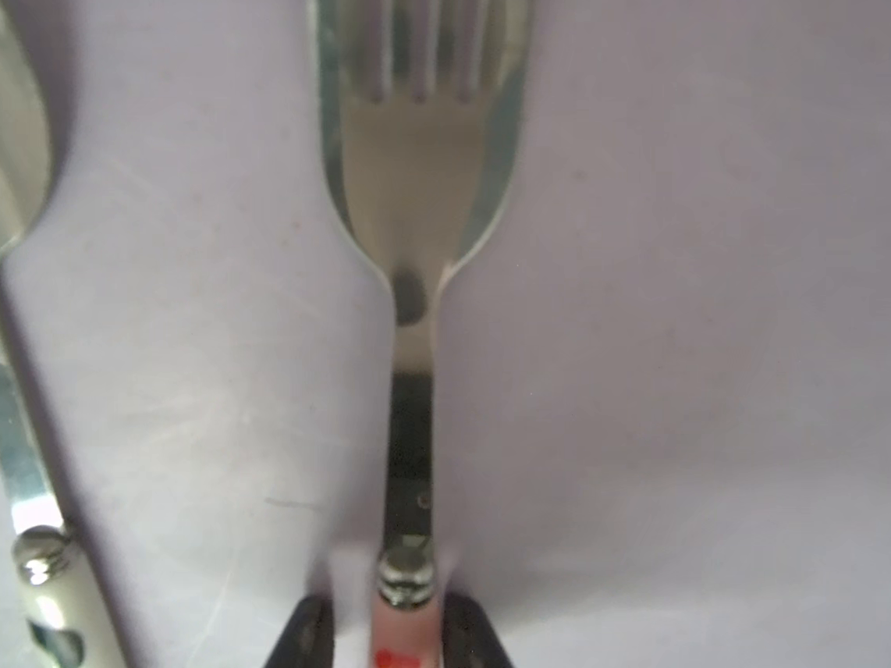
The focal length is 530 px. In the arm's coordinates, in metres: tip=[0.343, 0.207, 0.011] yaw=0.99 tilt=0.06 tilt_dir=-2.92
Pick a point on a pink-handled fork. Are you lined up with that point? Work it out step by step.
Pink-handled fork: at (417, 154)
Spot straight below the gripper: (391, 617)
Offset right in the picture ≈ 0.002 m
Offset up in the picture ≈ 0.077 m
Picture right, in the arm's axes = (cos(yaw), sin(yaw)) = (cos(0.99), sin(0.99)) = (0.549, 0.836)
Picture up, in the arm's axes = (-sin(yaw), cos(yaw)) = (-0.836, 0.549)
Move = offset right × picture right + offset up × picture up = 0.002 × (0.549, 0.836) + 0.077 × (-0.836, 0.549) = (-0.063, 0.044) m
New position = tip + move = (0.343, 0.207) + (-0.063, 0.044) = (0.280, 0.251) m
Length of the move = √((-0.063)² + 0.044²) = 0.077 m
Lined up (within 0.02 m)? 0.077 ≥ 0.02, so no
